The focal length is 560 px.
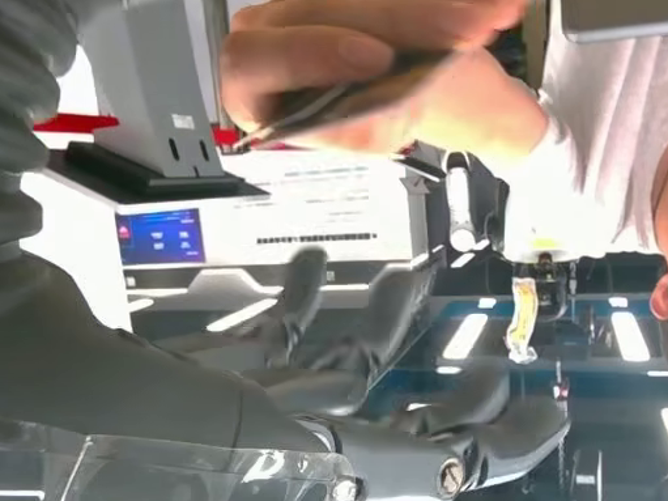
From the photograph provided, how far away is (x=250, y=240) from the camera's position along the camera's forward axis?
17.621 feet

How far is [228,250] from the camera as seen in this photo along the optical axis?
17.864ft

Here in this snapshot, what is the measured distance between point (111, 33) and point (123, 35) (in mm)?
34

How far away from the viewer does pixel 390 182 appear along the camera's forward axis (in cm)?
508.4

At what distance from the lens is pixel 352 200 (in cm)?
515.0

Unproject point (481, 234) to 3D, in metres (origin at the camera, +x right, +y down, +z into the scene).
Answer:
(0.523, -0.056, 1.940)

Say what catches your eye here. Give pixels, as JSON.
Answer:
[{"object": "card", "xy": [324, 101]}]

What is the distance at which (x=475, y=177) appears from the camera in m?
1.91

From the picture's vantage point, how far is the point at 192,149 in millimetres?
1329

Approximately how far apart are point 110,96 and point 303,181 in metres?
3.91

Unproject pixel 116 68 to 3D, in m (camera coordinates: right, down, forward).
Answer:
(-0.450, -0.383, 1.283)

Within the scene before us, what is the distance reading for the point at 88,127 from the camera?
1.30 meters

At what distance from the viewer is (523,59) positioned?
6.299 feet
